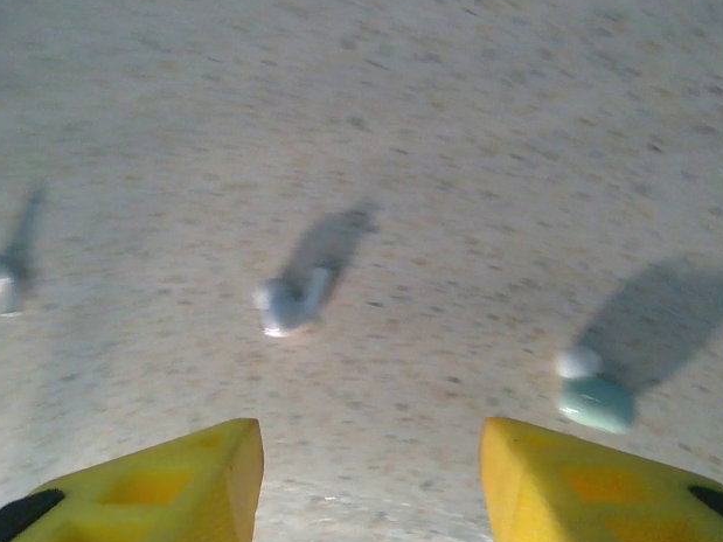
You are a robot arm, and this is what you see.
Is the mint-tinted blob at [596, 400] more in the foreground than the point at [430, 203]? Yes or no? yes
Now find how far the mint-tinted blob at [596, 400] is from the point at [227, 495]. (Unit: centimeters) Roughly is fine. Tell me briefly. The distance is about 11 cm.
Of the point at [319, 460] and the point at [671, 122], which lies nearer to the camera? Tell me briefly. Going with the point at [671, 122].
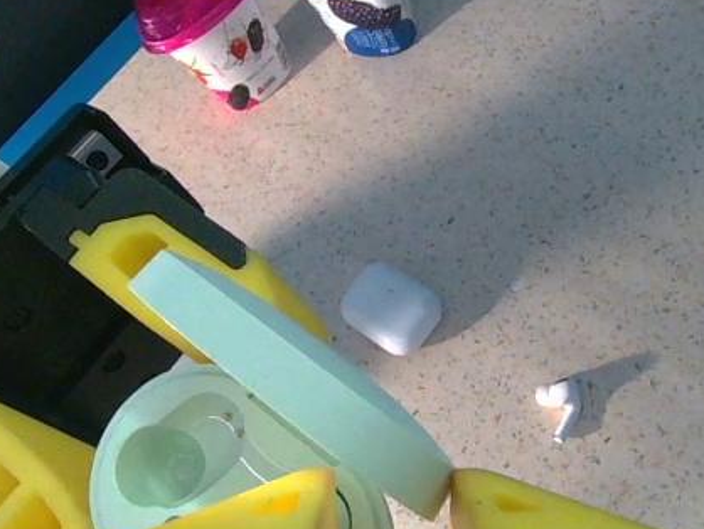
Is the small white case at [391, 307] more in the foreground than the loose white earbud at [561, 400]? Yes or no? no
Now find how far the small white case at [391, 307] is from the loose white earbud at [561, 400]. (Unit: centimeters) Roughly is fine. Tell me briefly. The distance is about 11 cm.
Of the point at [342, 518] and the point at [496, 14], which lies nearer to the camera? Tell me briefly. Going with the point at [342, 518].
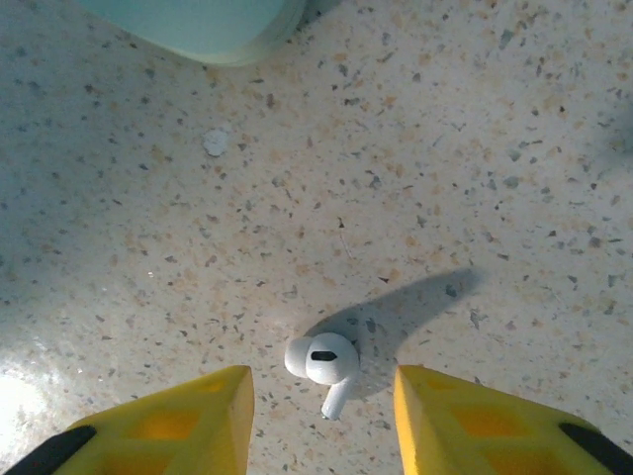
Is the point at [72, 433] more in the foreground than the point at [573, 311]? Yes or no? yes
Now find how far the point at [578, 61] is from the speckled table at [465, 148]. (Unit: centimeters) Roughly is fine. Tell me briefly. The distance is about 3 cm.
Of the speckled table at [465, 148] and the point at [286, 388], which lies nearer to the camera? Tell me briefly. Going with the speckled table at [465, 148].
